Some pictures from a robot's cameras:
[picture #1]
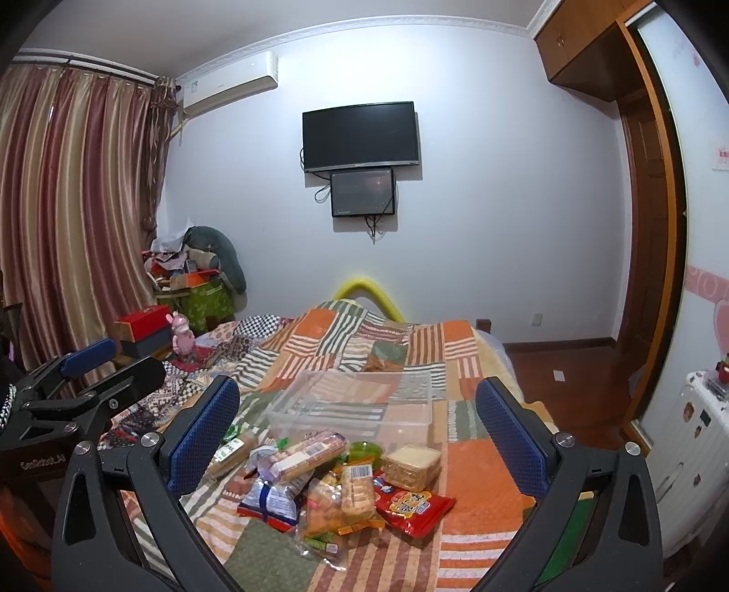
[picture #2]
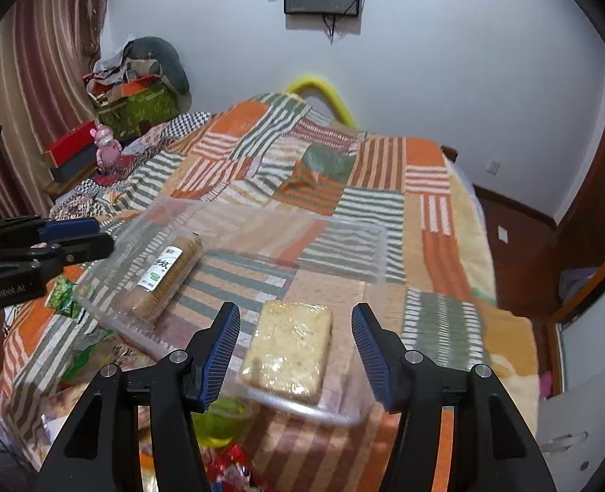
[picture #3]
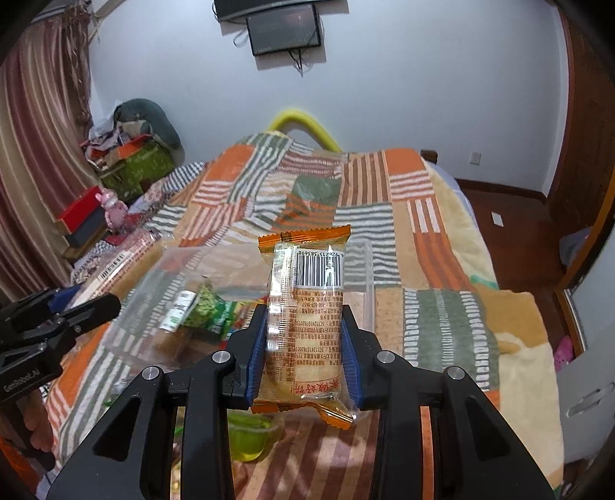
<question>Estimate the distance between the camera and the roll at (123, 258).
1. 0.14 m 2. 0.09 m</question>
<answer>1. 0.14 m</answer>
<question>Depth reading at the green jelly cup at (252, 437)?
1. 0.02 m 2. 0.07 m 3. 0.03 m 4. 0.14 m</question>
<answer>4. 0.14 m</answer>
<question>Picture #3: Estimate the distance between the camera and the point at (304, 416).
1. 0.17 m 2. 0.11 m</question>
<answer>1. 0.17 m</answer>
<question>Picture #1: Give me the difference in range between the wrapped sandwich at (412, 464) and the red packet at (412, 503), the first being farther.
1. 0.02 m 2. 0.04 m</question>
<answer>2. 0.04 m</answer>
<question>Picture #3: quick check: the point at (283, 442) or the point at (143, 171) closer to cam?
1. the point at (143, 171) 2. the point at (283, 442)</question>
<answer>2. the point at (283, 442)</answer>
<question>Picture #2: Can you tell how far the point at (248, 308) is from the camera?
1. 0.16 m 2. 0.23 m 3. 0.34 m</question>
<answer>2. 0.23 m</answer>
